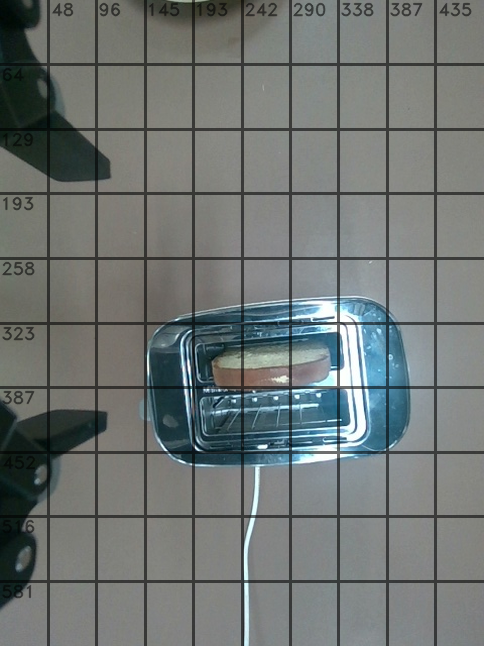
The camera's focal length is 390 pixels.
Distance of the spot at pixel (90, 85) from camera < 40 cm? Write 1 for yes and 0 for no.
0
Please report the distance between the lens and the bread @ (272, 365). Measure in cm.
31.9
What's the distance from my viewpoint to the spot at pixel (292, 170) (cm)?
55.0
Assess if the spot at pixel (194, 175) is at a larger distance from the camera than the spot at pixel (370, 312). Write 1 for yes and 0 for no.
1
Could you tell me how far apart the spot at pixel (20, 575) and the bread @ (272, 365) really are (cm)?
24.2
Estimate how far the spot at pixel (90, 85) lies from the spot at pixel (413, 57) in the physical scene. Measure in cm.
47.1
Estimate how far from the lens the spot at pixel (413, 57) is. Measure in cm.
53.0
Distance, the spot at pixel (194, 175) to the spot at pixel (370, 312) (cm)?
34.9
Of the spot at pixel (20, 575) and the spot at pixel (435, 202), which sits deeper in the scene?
spot at pixel (435, 202)
